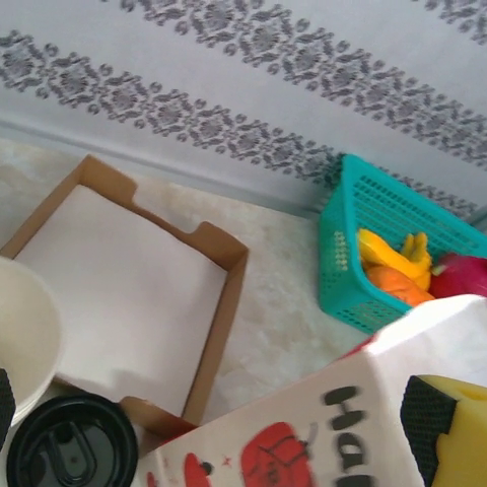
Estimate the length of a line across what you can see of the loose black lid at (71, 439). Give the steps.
True size ≈ 8.8 cm
Edges: (12, 439), (136, 439)
Apparent size = 136 - 12 = 124 px
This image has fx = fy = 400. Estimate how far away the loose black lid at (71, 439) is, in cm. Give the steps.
Distance from the camera = focal length × true size / apparent size = 400 × 8.8 / 124 = 28.4 cm
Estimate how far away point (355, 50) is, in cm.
46.4
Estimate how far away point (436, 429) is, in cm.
8.3
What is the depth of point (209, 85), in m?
0.48
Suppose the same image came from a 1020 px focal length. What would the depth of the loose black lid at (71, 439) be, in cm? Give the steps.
Distance from the camera = focal length × true size / apparent size = 1020 × 8.8 / 124 = 72.4 cm
